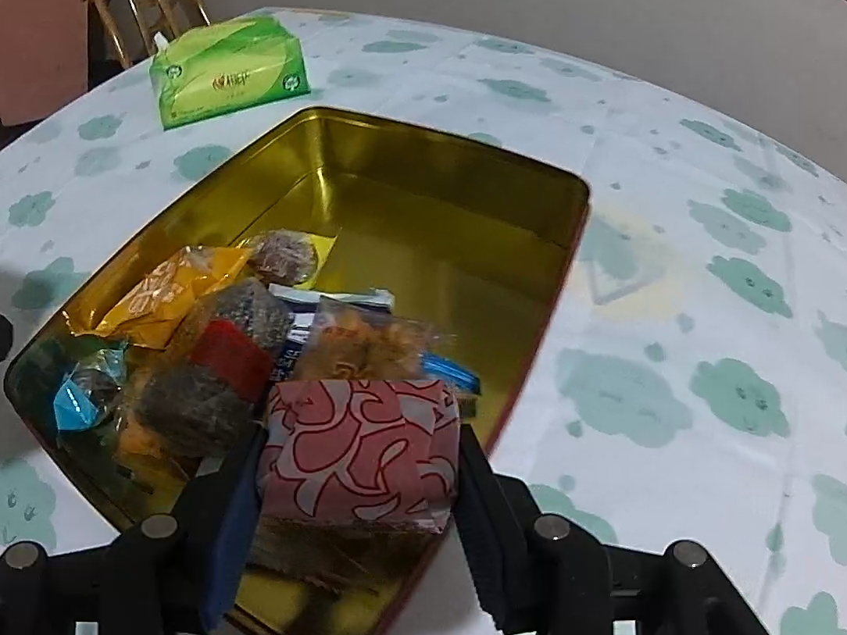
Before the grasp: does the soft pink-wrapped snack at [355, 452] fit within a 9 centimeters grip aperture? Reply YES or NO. YES
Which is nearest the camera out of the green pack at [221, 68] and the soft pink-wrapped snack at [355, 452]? the soft pink-wrapped snack
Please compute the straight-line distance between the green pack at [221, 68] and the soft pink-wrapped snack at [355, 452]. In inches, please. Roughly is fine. ~14 inches
